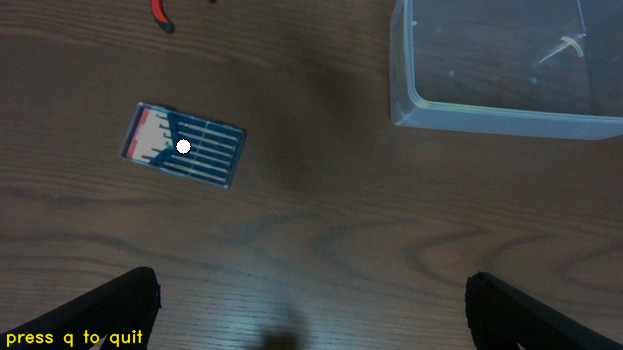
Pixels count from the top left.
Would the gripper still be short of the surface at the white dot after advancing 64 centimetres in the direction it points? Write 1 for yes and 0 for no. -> 0
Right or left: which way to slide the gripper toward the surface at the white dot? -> Left
